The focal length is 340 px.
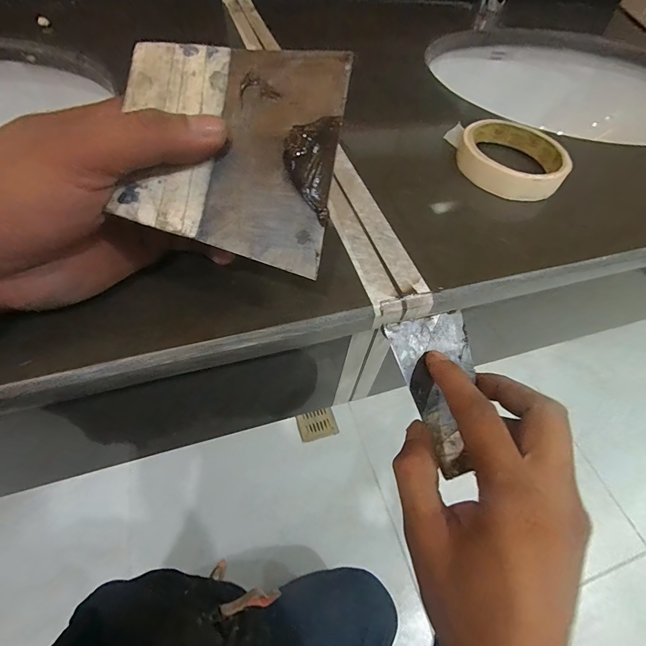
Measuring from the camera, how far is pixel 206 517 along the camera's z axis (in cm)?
83.0

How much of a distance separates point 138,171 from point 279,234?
65 millimetres

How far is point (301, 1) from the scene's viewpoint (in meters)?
0.56

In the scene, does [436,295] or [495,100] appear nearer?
[436,295]

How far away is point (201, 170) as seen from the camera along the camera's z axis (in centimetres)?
15.4

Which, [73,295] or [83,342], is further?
[83,342]

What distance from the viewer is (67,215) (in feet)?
0.45

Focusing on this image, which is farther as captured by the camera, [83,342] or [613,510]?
[613,510]

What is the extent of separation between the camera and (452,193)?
1.927 feet

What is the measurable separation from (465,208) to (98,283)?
589 mm

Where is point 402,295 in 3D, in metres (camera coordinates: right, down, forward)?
(0.048, -0.017, 0.207)

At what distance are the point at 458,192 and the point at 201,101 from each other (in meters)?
0.53

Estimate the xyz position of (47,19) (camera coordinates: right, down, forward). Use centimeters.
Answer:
(-31.9, -35.0, 39.1)

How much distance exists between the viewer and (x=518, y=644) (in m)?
0.14

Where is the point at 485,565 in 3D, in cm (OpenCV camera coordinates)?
(7.1, 10.6, 14.8)

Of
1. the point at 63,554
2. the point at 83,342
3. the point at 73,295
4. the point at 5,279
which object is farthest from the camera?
the point at 63,554

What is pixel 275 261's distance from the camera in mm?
153

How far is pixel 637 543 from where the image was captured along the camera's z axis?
2.729 ft

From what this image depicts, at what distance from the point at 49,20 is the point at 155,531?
3.089 feet

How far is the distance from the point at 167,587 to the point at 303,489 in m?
0.56

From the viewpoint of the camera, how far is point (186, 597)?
341 millimetres

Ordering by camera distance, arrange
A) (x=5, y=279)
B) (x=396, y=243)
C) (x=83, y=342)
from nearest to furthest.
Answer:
(x=5, y=279)
(x=83, y=342)
(x=396, y=243)

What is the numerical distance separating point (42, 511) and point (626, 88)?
4.574 ft
